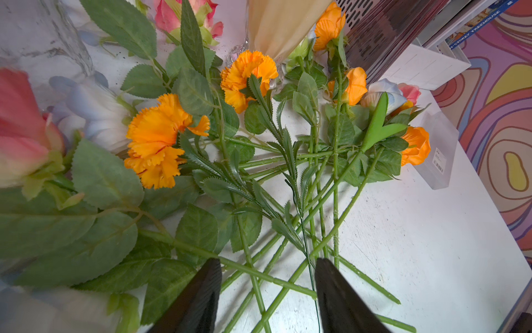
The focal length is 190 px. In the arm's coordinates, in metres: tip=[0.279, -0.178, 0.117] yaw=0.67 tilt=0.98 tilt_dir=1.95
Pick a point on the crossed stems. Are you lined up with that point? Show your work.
Crossed stems: at (258, 276)
Where the gripper would land if lowered vertically: (232, 265)
Gap right in the picture ≈ 0.026 m
Gap up in the picture ≈ -0.009 m
Picture right, in the arm's axes = (cos(yaw), sin(yaw)) = (cos(0.67), sin(0.67)) = (0.784, 0.621)
Picture up, in the arm's axes = (-sin(yaw), cos(yaw)) = (-0.621, 0.784)
Move = gap right × picture right + gap up × picture up = 0.026 × (0.784, 0.621) + (-0.009) × (-0.621, 0.784) = (0.026, 0.009) m
Goal = tip + move = (0.279, -0.178) + (0.026, 0.009) = (0.305, -0.169) m
Distance to move = √(0.026² + 0.009²) = 0.028 m
Lined up (within 0.02 m)? 0.028 ≥ 0.02, so no
